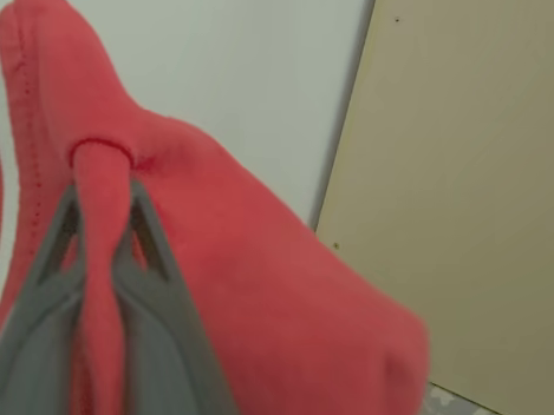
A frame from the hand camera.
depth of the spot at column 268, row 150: 39.8 inches.
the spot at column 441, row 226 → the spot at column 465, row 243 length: 1.8 inches.
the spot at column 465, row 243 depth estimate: 43.5 inches.
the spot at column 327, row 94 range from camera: 46.4 inches.
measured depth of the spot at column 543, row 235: 41.3 inches.
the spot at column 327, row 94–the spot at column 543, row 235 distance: 16.7 inches.
